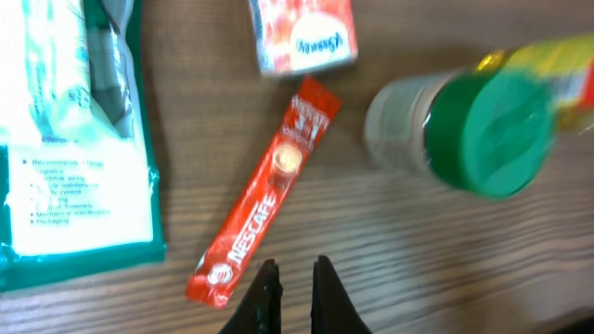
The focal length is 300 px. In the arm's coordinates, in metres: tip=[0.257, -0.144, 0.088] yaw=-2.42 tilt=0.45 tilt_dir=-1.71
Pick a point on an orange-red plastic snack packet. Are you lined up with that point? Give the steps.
Orange-red plastic snack packet: pixel (314, 108)
Going straight down, the gripper lands at: (241, 196)
Error right in the picture ≈ 0.046 m
Error up in the picture ≈ 0.054 m
Picture right, in the arm's axes = (cos(yaw), sin(yaw)) = (cos(-2.42), sin(-2.42)) = (-0.751, -0.661)
Picture up, in the arm's axes = (-sin(yaw), cos(yaw)) = (0.661, -0.751)
Move = error right · picture right + error up · picture up = 0.046 · (-0.751, -0.661) + 0.054 · (0.661, -0.751) = (0.001, -0.071) m
Target = tip + move = (0.257, -0.144) + (0.001, -0.071) = (0.258, -0.215) m
Distance to move = √(0.001² + (-0.071)²) = 0.071 m
Lined up (within 0.02 m)? 0.071 ≥ 0.02, so no
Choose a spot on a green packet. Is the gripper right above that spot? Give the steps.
Green packet: pixel (81, 230)
Going straight down, the gripper lands at: (241, 196)
Error right in the picture ≈ -0.082 m
Error up in the picture ≈ -0.009 m
Picture right, in the arm's axes = (cos(yaw), sin(yaw)) = (cos(-2.42), sin(-2.42)) = (-0.751, -0.661)
Picture up, in the arm's axes = (-sin(yaw), cos(yaw)) = (0.661, -0.751)
Move = error right · picture right + error up · picture up = -0.082 · (-0.751, -0.661) + (-0.009) · (0.661, -0.751) = (0.056, 0.061) m
Target = tip + move = (0.257, -0.144) + (0.056, 0.061) = (0.313, -0.083) m
Distance to move = √(0.056² + 0.061²) = 0.083 m
Lined up (within 0.02 m)? 0.083 ≥ 0.02, so no
